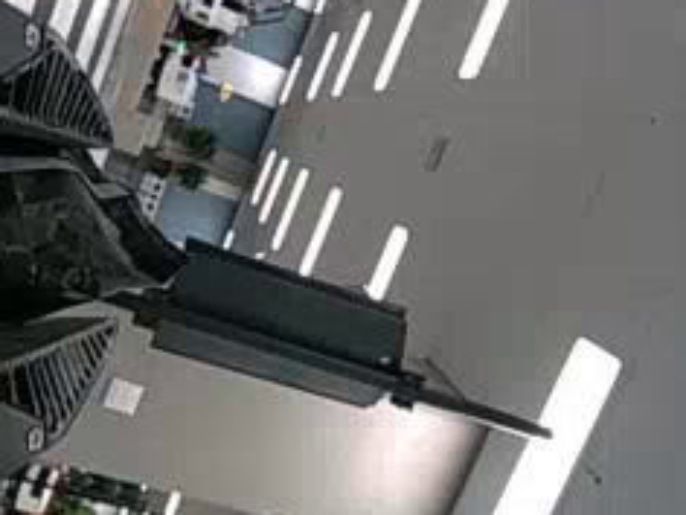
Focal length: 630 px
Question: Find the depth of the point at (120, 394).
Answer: 2342 mm

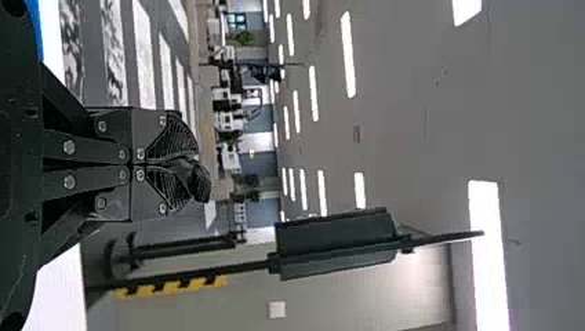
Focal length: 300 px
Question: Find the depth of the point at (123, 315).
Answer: 2063 mm

